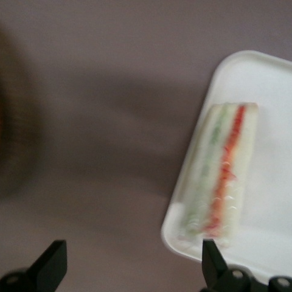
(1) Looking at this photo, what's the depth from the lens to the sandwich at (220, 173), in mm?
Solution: 224
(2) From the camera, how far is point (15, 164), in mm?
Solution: 358
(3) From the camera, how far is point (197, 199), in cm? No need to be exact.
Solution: 23
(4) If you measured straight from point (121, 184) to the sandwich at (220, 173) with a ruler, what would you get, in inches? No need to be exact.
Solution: 6
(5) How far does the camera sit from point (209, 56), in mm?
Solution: 252
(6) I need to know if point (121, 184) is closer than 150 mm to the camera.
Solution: No
